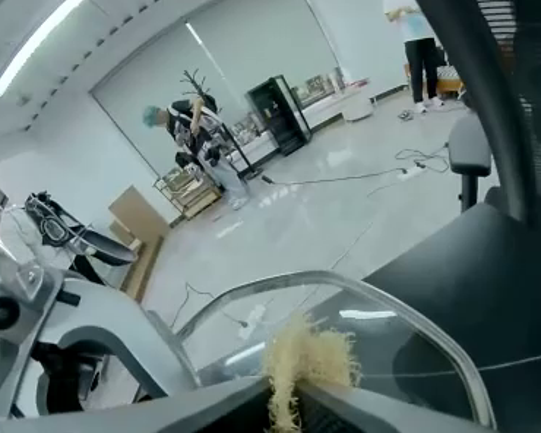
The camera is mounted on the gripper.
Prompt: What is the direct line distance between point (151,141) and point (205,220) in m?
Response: 1.63 m.

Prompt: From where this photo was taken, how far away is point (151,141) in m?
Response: 3.36 m.

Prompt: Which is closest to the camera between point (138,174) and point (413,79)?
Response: Point (413,79).

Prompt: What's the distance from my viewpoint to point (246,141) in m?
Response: 3.60 m.

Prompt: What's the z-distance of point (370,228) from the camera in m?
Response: 1.29 m.

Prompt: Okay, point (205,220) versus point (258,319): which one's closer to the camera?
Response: Point (258,319).

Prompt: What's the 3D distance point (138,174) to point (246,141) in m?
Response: 1.82 m.

